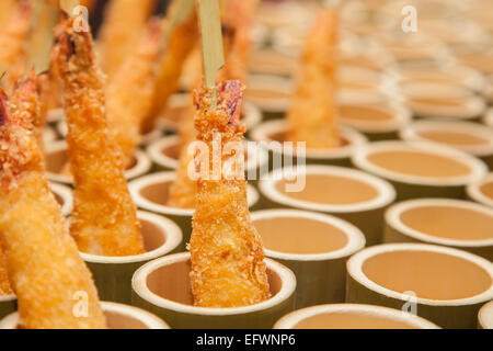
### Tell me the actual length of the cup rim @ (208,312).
roughly 60 mm

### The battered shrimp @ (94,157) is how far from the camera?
roughly 410 mm

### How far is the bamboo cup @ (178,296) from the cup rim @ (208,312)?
roughly 43 mm

